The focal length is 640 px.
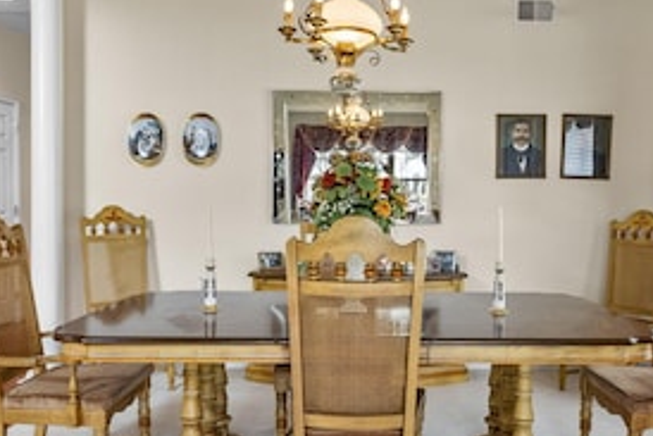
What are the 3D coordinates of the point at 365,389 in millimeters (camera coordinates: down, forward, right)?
(551, 2077, 134)

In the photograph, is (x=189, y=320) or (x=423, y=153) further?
(x=423, y=153)

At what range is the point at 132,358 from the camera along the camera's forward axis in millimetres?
2306

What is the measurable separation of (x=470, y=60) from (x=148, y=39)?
92.0 inches

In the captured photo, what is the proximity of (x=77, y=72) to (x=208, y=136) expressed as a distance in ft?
3.45

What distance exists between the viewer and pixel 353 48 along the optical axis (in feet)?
9.36

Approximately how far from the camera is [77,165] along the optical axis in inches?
188

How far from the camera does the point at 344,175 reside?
2.87m

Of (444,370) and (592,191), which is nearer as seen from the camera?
(444,370)

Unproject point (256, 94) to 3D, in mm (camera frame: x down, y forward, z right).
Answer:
(-905, 4662, -494)

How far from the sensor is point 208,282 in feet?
9.03

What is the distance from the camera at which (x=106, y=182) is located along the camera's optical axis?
4770 mm

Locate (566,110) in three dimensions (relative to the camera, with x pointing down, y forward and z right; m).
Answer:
(-0.79, 4.55, 1.77)

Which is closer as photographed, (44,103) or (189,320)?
(189,320)

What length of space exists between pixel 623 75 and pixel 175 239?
3.48m

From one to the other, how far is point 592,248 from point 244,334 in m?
3.23

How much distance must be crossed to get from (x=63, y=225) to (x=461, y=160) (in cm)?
289

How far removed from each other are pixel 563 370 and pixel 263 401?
6.31 feet

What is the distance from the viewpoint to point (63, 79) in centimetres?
469

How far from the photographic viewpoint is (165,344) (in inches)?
89.3

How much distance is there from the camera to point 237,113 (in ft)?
15.4
